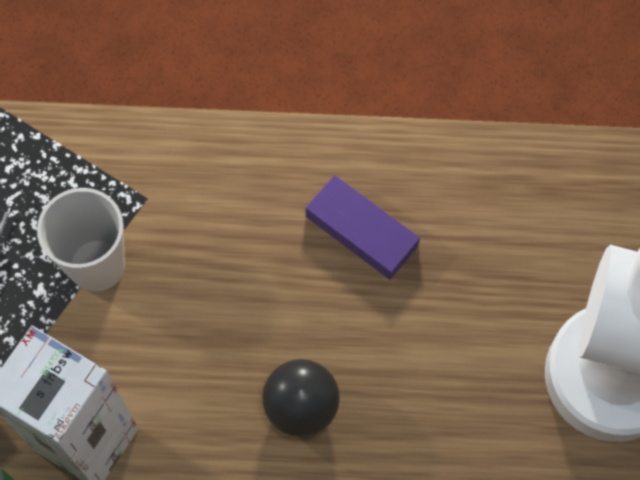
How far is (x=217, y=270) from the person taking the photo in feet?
4.00

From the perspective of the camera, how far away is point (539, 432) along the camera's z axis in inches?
45.88

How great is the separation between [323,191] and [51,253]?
10.00 inches

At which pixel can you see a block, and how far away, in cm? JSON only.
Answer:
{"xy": [362, 227], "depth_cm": 121.0}

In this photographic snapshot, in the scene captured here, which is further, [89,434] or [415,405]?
[415,405]

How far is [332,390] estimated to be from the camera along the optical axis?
112.4 cm

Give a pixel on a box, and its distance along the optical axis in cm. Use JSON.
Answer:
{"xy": [64, 406], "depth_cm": 98.0}

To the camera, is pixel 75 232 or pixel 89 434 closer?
pixel 89 434

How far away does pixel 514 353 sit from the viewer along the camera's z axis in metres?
1.19

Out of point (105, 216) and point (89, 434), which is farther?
point (105, 216)

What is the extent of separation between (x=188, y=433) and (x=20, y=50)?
1338 mm

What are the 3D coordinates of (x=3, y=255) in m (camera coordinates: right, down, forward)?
(-0.291, 0.014, 1.224)

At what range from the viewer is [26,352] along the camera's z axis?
3.263ft

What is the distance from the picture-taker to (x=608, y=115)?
229.1 centimetres

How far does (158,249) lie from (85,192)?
0.355 ft

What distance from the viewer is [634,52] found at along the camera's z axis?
233.5 cm

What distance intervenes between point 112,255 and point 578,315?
40.9 cm

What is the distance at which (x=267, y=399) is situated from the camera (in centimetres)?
112.4

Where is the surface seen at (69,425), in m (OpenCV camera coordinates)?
(-0.184, 0.136, 0.975)
